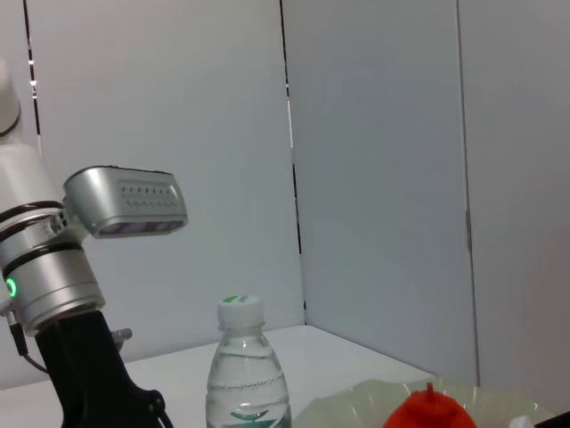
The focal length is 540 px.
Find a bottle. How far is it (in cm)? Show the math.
Position in the image: (245, 380)
Opposite edges: (212, 362), (279, 362)
Apparent span = 279 - 212 = 67 px
True span ≈ 4.8 cm
Distance = focal length · true span / apparent span = 540 · 4.8 / 67 = 38.7 cm
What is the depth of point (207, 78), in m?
0.891
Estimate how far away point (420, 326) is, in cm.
70.7
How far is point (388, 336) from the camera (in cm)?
77.1
